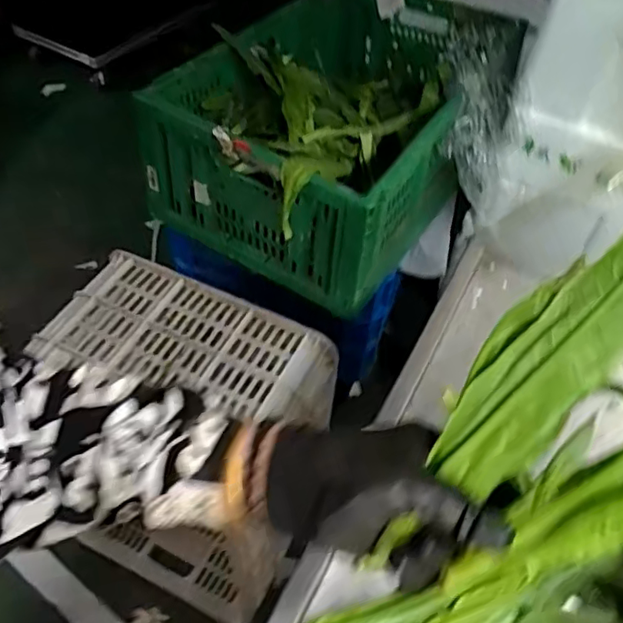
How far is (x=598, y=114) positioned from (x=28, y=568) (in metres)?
1.267

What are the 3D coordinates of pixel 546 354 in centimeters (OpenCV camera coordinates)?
(12.2, 2.2, 31.7)

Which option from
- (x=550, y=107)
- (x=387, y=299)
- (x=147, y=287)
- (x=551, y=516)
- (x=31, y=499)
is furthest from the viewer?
(x=387, y=299)

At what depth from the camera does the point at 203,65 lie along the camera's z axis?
93.4 cm

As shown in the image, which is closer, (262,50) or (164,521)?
(164,521)

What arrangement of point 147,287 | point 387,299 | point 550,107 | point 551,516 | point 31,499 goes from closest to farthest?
point 551,516
point 31,499
point 550,107
point 147,287
point 387,299

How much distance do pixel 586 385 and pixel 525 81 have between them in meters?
0.652

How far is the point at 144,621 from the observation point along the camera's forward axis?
1183mm

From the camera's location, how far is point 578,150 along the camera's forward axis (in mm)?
876

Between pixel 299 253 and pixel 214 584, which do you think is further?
pixel 214 584

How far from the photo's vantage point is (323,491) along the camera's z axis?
1.082 ft

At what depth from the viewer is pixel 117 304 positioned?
0.953 m

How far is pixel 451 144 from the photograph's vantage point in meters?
0.920

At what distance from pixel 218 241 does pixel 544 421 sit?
0.754 meters

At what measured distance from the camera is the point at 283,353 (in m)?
0.900

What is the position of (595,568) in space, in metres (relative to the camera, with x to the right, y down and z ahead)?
(0.222, 0.201, 0.474)

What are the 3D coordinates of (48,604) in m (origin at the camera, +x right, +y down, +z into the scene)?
(-0.504, 0.563, 1.166)

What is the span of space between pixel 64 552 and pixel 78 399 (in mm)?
1025

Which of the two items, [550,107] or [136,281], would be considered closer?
[550,107]

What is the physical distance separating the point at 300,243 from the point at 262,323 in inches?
5.29

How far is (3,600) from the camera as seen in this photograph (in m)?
1.182

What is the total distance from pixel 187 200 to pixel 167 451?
0.683 metres

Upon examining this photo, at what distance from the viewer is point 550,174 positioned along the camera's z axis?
920 mm
